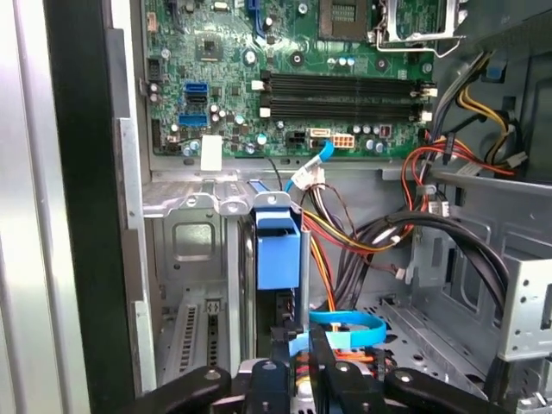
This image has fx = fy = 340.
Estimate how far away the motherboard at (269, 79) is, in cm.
29.3
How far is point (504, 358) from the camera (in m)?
0.195
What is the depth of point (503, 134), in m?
0.277
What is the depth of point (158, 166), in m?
0.287
